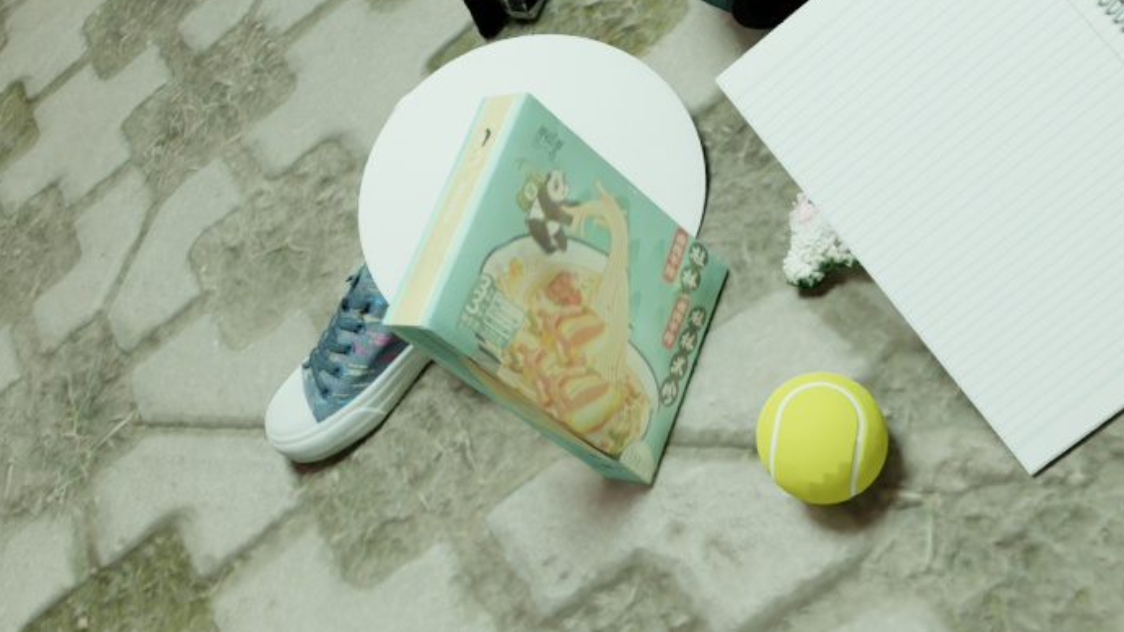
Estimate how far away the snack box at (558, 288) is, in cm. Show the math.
Edges: (437, 196), (694, 372)
Real size ≈ 17.2 cm
Size in pixels = sqrt((694 - 437)^2 + (372 - 196)^2) = 311 px
Focal length ≈ 1490 px
Depth = focal length * real size / size in pixels = 1490 * 17.2 / 311 = 82.4 cm
